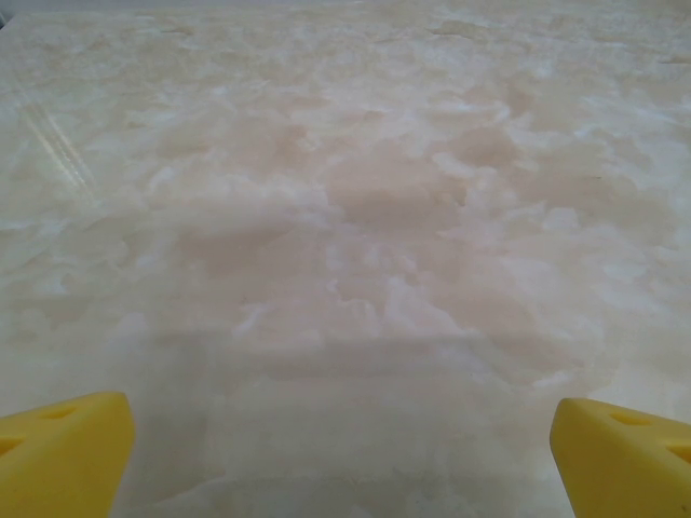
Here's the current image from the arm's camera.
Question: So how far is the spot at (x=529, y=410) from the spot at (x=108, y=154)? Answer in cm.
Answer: 24.7 cm.

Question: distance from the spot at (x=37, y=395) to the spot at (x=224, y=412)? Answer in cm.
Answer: 7.2 cm.

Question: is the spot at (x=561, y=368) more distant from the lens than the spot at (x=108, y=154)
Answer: Nope.

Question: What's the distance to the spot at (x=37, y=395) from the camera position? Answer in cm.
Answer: 15.6 cm.

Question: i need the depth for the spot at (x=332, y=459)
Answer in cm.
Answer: 14.1 cm.

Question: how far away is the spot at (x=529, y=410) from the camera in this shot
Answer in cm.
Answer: 14.9 cm.

